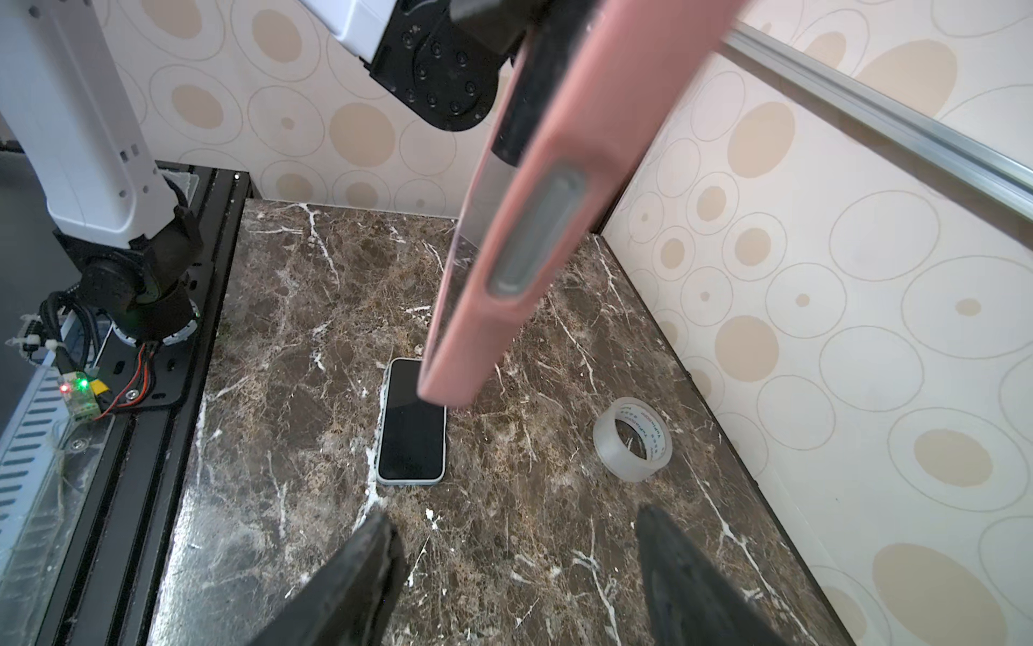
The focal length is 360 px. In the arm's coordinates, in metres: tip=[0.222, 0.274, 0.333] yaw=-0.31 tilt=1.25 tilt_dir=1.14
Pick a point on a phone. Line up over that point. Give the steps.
Phone: pixel (410, 454)
Where the gripper would land: (390, 642)
Error right in the image ≈ -0.012 m, ignoring height (the point only appears right of the landing spot because of the viewpoint)
Error up in the image ≈ 0.154 m
Image right, in the arm's axes = (cos(yaw), sin(yaw)) = (cos(-0.31), sin(-0.31)) = (0.952, -0.305)
Image up, in the arm's axes = (-sin(yaw), cos(yaw)) = (0.305, 0.952)
Move = error right × image right + error up × image up = -0.012 × (0.952, -0.305) + 0.154 × (0.305, 0.952) = (0.036, 0.150) m
New position = tip + move = (0.222, 0.274) + (0.036, 0.150) = (0.258, 0.424) m
Distance to move = √(0.036² + 0.150²) = 0.154 m
Lined up already (within 0.02 m)? 0.154 ≥ 0.02, so no
